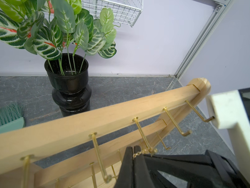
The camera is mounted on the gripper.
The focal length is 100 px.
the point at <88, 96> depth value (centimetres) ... 33
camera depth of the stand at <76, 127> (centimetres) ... 8
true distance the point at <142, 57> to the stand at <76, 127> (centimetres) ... 54
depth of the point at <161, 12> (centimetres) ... 43
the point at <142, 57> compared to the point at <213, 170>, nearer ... point at <213, 170>
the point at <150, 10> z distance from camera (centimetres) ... 42
